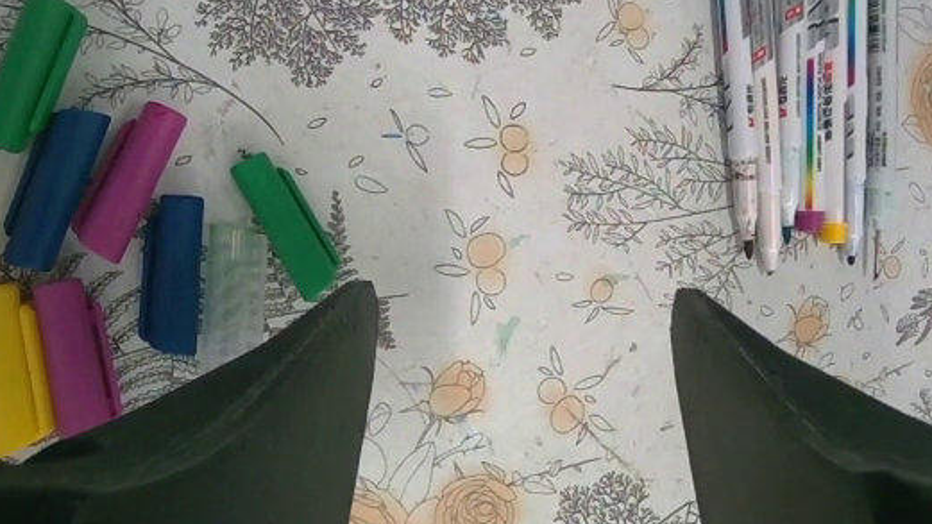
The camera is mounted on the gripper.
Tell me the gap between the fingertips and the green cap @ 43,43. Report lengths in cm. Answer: 13.8
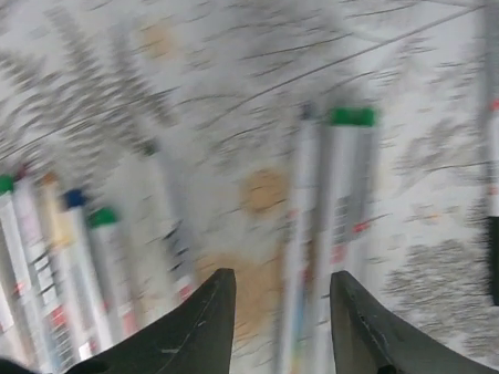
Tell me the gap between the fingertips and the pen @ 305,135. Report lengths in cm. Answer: 8.4
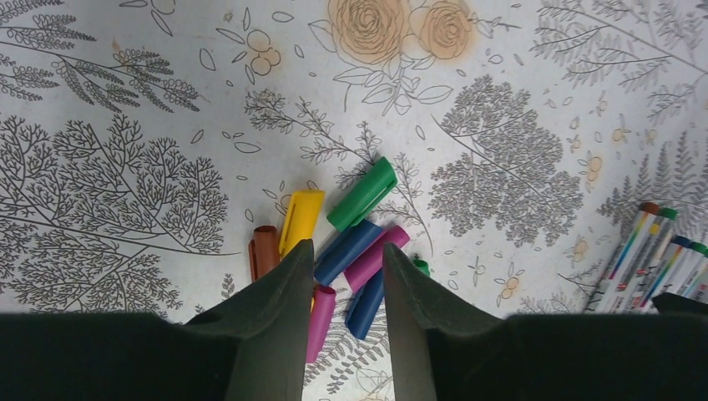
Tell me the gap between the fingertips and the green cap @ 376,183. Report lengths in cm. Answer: 4.1
